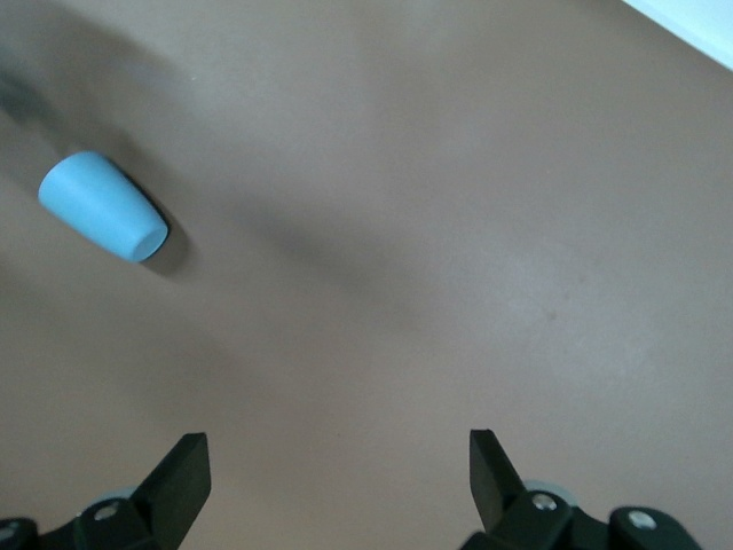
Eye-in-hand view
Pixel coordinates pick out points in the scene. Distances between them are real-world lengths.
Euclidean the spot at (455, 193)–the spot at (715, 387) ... 31 cm.
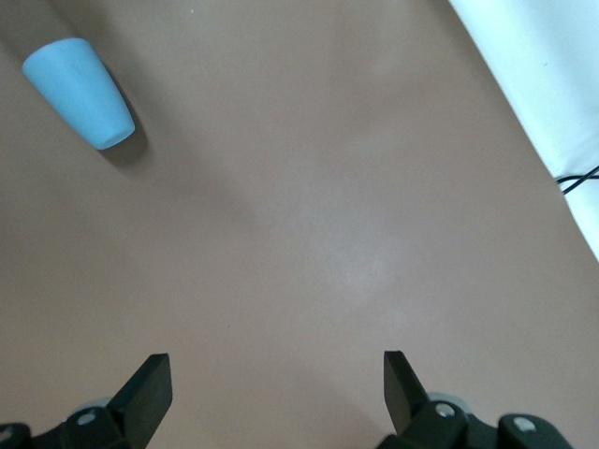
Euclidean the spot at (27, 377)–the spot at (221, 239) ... 32 cm.
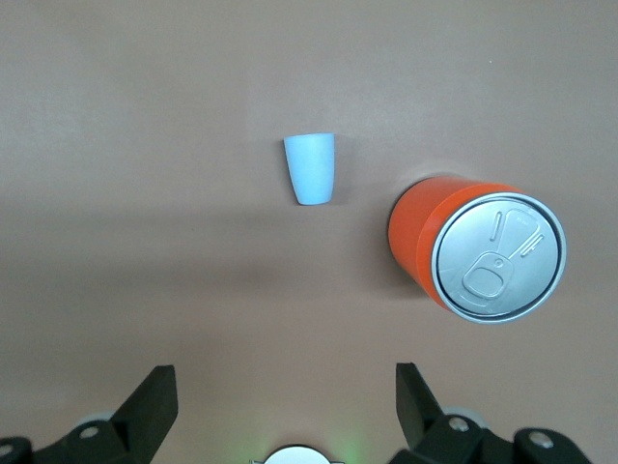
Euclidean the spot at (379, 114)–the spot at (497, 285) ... 32 cm.
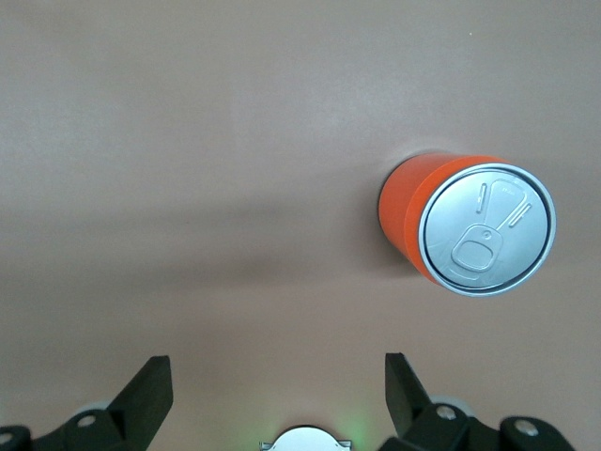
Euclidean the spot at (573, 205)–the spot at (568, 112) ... 16 cm.
